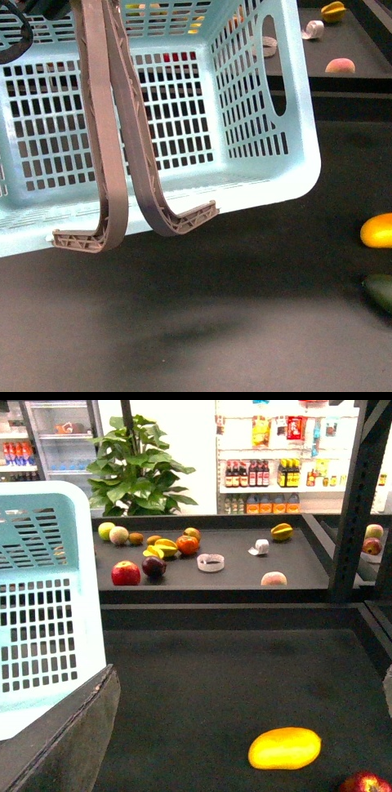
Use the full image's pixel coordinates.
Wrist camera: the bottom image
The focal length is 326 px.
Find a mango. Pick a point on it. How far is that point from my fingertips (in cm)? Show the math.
Where the fingertips would meet: at (243, 672), depth ≈ 10.0 cm
Mango: at (285, 749), depth ≈ 52.5 cm
Ahead = object depth - fingertip depth = 52.5 - 10.0 = 42.5 cm
Right of the fingertips ≈ 10.1 cm
Down from the fingertips ≈ 22.0 cm
Straight-line distance = √(ahead² + right² + down²) = √(42.5² + 10.1² + 22.0²) = 48.9 cm
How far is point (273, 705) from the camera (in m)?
0.65
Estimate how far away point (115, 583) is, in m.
1.05
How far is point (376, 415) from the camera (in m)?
0.58
